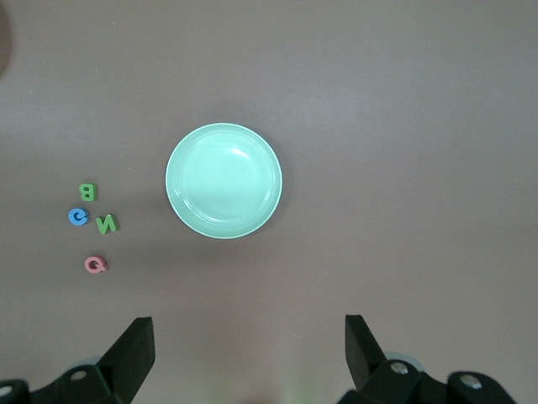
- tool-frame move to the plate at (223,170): 69 millimetres to the left / 69 millimetres up / 422 millimetres forward
